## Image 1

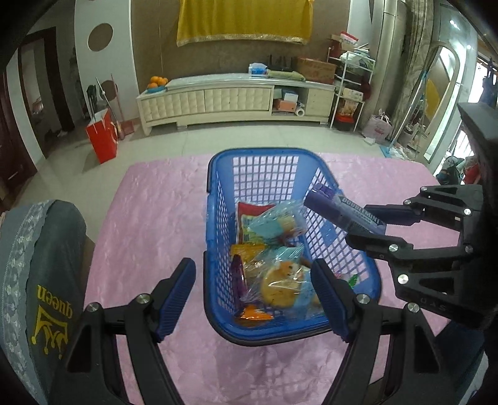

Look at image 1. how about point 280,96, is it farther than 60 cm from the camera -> yes
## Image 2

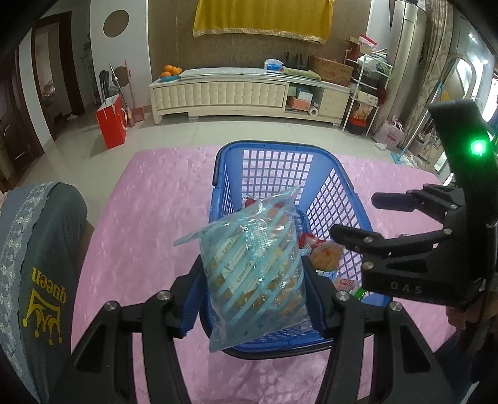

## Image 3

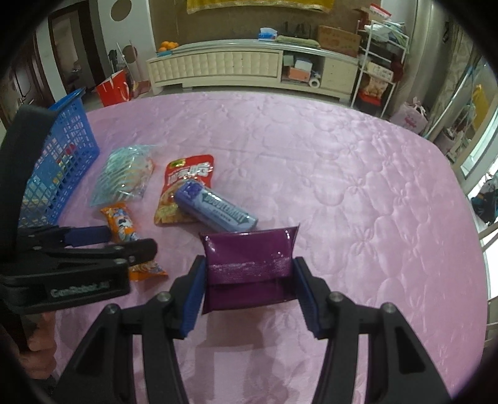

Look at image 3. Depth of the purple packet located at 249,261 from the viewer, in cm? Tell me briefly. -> 11.4 cm.
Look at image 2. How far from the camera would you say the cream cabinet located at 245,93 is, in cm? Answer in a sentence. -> I'd estimate 131.1 cm.
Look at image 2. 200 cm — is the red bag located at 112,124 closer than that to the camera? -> yes
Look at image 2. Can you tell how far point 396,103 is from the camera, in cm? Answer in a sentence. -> The depth is 122.7 cm.
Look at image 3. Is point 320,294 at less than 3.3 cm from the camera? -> no
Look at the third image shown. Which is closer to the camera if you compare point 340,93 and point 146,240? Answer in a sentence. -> It looks like point 146,240 is nearer.
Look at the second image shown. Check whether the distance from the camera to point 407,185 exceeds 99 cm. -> no
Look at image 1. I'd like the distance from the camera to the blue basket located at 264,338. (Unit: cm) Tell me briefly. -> 12.6 cm from the camera.
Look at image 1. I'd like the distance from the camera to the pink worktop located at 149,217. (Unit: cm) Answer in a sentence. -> It's about 34.8 cm away.
